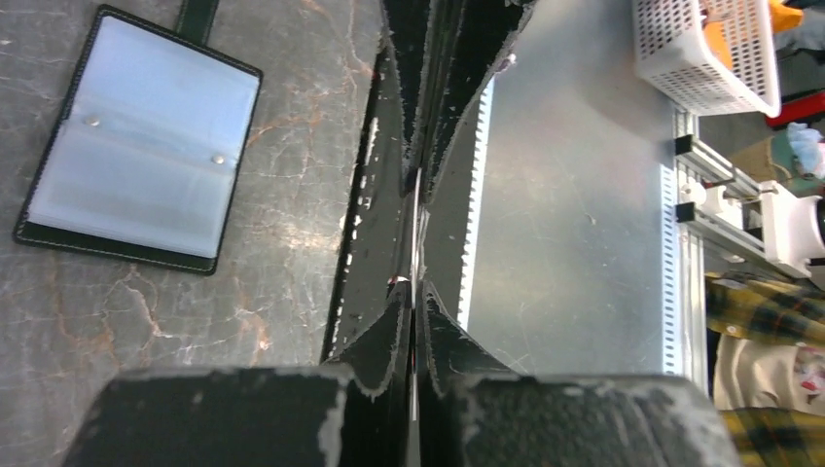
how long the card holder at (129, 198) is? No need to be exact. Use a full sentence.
The length of the card holder at (129, 198) is about 15cm.

